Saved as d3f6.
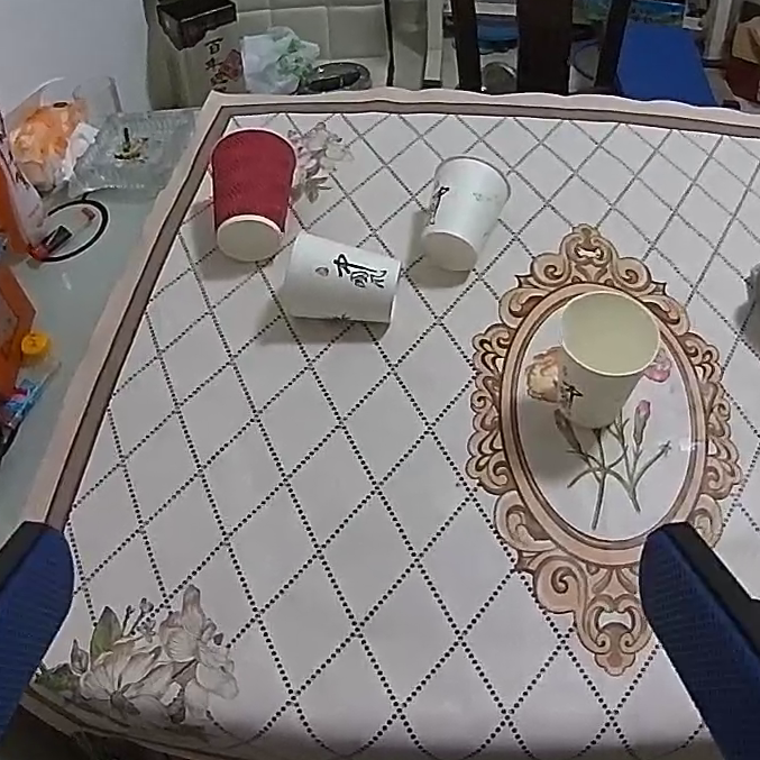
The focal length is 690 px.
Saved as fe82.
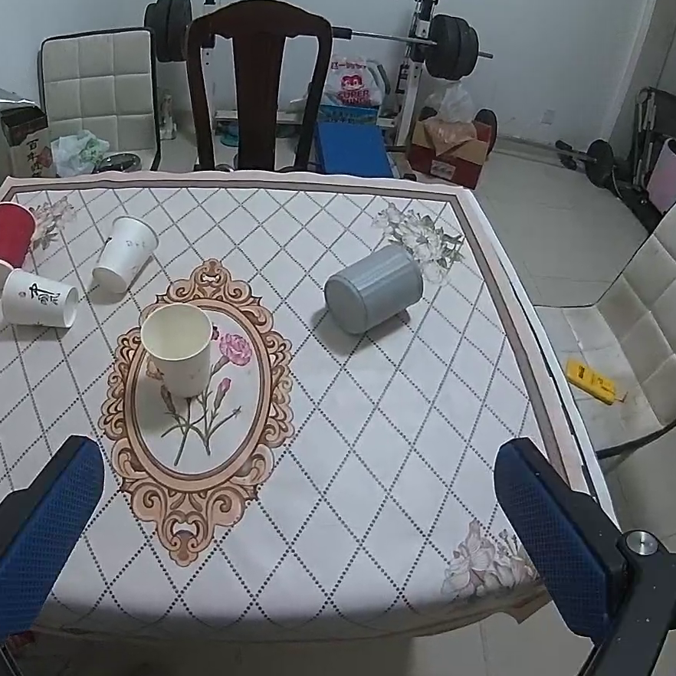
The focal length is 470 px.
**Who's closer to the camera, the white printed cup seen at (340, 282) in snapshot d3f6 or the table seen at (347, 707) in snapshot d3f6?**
The table is nearer.

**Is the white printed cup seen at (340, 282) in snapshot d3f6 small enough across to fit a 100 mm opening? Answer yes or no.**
yes

